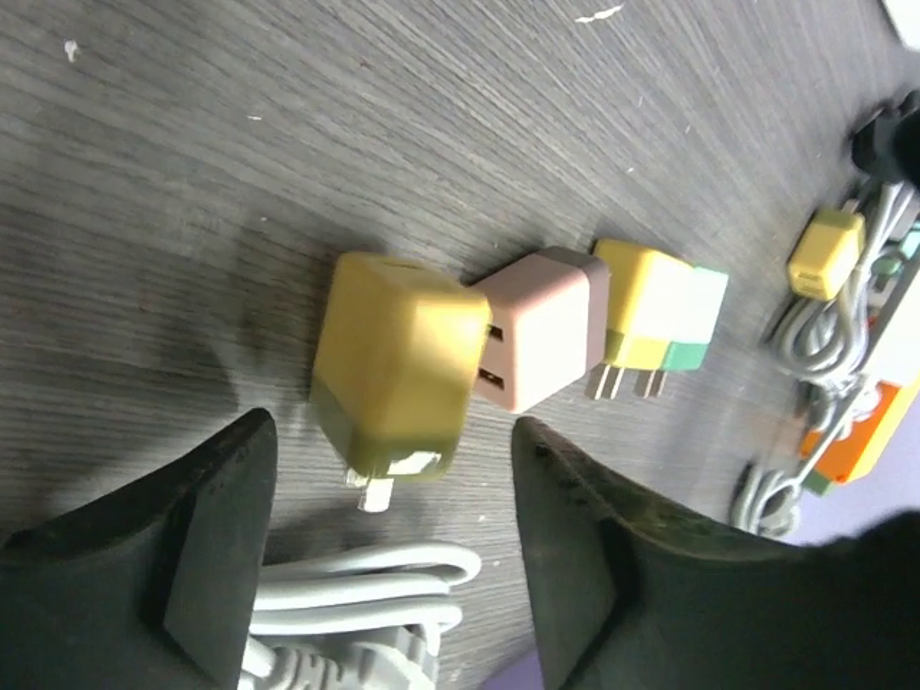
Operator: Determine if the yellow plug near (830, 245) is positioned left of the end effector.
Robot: nope
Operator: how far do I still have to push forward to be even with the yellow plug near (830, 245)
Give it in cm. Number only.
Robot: 21.2
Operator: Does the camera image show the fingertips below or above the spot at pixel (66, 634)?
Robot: above
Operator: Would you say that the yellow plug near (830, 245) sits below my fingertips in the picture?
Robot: nope
